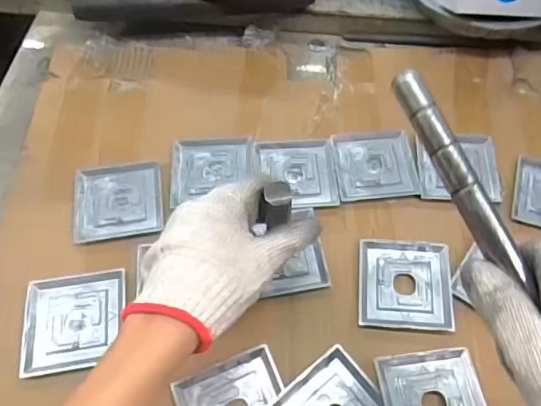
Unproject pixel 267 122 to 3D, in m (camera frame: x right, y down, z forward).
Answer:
(-0.003, -0.096, 0.590)

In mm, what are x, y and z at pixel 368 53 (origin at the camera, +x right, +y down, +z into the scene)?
(132, -200, 654)

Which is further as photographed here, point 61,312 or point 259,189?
point 61,312

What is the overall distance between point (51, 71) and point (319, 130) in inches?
13.60

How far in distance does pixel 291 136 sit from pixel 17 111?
32.5 centimetres

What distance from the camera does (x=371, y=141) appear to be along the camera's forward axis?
22.48 inches

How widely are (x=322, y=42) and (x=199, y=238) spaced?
41.0 centimetres

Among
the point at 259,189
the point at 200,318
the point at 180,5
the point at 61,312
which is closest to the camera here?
the point at 200,318

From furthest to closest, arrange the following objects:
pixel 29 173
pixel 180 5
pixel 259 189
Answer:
1. pixel 180 5
2. pixel 29 173
3. pixel 259 189

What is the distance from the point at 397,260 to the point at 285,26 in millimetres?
354

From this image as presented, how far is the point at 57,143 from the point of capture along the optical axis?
581 mm

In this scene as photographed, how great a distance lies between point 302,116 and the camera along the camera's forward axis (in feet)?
1.958

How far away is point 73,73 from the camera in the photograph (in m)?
0.636

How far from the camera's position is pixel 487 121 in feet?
1.975

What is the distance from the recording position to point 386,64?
63.7cm

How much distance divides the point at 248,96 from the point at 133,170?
165mm

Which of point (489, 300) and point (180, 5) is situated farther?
point (180, 5)

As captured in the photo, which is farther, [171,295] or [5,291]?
[5,291]

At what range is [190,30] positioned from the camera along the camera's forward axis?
2.202 ft

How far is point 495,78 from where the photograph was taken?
630 millimetres

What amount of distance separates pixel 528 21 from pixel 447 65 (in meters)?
0.108

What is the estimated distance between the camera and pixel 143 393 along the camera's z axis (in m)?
0.319

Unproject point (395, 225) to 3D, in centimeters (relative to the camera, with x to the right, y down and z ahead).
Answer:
(13.5, 2.4, 52.4)
